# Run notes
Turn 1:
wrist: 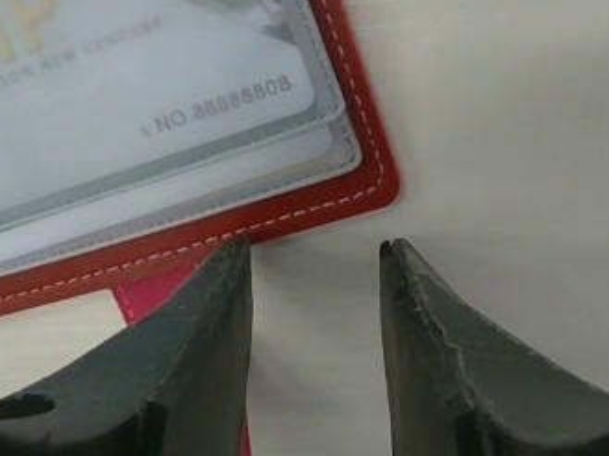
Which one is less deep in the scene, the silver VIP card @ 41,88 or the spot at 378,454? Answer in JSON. {"result": "silver VIP card @ 41,88"}
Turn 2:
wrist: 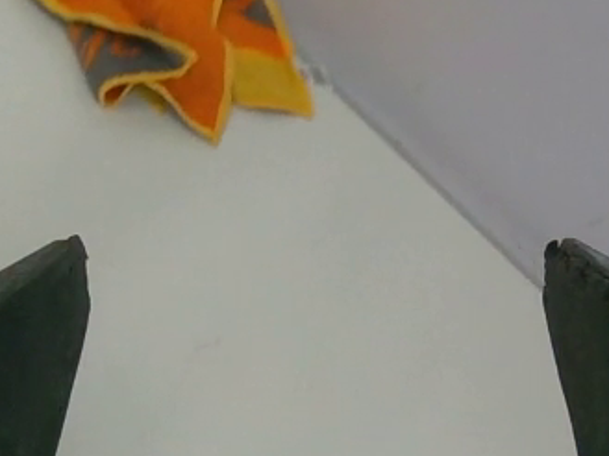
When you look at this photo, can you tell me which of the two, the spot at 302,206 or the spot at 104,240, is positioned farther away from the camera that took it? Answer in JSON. {"result": "spot at 302,206"}
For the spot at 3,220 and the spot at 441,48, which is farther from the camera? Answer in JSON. {"result": "spot at 441,48"}
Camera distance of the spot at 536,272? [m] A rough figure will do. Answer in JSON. {"result_m": 0.79}
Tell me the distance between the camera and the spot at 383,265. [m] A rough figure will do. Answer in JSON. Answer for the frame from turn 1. {"result_m": 0.15}
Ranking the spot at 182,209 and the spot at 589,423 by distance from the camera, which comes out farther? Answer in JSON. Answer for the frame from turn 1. {"result": "spot at 182,209"}
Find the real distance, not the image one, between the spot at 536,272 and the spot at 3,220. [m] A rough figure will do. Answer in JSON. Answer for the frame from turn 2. {"result_m": 0.50}
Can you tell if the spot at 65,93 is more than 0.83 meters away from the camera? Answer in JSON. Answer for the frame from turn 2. {"result": false}
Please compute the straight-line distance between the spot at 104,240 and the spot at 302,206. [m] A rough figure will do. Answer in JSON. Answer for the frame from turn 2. {"result_m": 0.18}
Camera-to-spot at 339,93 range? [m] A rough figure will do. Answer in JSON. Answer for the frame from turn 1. {"result_m": 0.13}
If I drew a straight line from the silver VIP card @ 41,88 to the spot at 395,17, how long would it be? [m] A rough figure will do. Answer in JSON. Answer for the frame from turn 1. {"result_m": 0.06}
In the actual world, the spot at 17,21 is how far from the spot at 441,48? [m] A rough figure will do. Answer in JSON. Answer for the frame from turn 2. {"result_m": 0.37}
